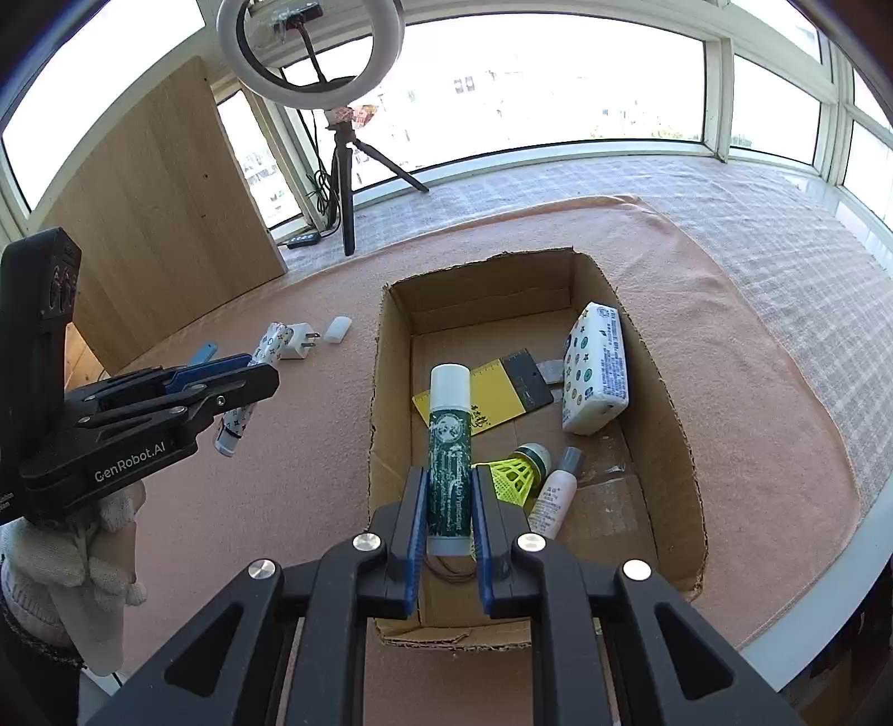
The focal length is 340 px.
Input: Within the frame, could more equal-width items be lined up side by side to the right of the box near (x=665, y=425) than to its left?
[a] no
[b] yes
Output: a
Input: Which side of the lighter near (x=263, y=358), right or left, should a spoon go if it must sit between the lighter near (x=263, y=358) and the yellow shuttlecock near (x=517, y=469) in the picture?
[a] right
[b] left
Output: a
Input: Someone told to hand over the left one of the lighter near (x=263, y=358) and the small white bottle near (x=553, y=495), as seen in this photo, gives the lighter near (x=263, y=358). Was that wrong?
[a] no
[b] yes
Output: a
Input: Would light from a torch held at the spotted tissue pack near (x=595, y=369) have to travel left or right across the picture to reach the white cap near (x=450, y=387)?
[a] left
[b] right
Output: a
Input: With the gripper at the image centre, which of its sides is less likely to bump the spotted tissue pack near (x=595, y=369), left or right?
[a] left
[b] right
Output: a
